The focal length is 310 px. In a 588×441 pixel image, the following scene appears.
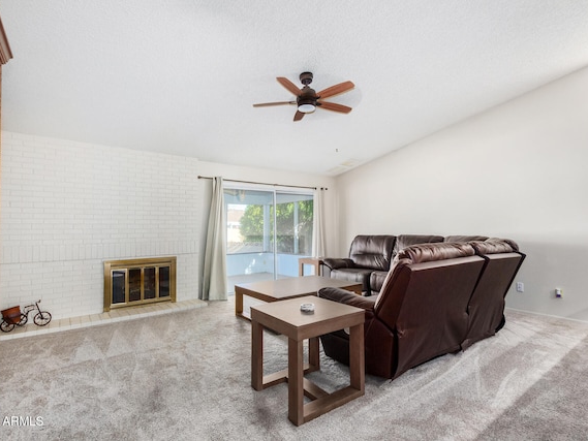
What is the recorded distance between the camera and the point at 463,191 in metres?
4.81

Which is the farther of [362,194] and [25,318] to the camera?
[362,194]

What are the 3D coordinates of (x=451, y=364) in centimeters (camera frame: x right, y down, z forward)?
(128, 117, 252)

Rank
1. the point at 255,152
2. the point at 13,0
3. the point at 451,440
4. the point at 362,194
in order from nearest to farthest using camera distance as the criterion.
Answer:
the point at 451,440
the point at 13,0
the point at 255,152
the point at 362,194

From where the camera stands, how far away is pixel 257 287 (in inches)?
143

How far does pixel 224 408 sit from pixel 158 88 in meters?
2.88

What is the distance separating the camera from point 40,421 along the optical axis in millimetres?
1868

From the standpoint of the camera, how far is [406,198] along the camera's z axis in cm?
561

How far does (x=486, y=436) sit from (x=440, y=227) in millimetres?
3862

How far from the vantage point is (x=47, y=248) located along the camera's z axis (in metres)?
3.84

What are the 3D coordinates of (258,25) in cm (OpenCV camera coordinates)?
(-27, -153, 246)

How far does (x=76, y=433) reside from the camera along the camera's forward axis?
175 centimetres

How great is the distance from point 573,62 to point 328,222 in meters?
4.58

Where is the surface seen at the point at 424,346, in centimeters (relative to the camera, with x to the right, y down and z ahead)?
(99, 96, 236)

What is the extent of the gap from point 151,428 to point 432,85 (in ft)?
13.7

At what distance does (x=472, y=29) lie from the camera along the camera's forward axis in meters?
2.84

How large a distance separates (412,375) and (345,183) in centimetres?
495

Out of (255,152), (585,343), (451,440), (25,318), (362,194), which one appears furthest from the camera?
(362,194)

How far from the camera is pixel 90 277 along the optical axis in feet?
13.5

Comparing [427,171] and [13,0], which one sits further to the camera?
[427,171]

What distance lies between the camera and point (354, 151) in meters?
5.60

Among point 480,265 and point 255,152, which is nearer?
point 480,265

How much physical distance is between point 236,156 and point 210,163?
0.48 meters
